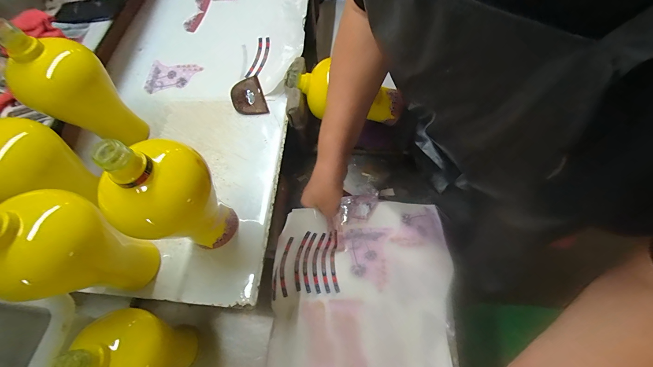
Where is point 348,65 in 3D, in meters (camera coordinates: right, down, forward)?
(0.029, -0.154, 0.370)

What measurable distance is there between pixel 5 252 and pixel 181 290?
18.1 cm

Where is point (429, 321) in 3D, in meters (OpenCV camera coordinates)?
(0.169, 0.227, 0.469)

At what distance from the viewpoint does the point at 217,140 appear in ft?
1.602

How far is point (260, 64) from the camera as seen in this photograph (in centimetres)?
56.1

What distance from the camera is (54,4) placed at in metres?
0.704

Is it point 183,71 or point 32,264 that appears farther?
point 183,71

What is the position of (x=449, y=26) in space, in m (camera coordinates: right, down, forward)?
(0.097, -0.124, 0.225)

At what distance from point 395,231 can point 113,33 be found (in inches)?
29.28

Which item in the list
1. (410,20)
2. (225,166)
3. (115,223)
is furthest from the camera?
(225,166)

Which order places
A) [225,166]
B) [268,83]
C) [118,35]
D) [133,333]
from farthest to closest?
[118,35]
[268,83]
[225,166]
[133,333]

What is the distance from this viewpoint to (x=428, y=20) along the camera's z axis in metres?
0.230

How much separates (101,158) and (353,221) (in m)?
0.373

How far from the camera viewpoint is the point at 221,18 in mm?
683

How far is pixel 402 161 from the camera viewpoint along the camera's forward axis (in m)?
0.589

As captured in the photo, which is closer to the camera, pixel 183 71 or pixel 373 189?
pixel 373 189

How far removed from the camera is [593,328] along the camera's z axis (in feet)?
0.939

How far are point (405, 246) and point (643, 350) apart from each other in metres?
0.288

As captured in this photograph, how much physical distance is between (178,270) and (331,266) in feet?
0.798

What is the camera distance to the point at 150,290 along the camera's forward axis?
0.393 m

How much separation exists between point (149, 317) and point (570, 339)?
48.7 cm

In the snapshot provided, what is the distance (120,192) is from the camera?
0.255 meters

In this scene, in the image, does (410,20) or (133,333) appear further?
(133,333)
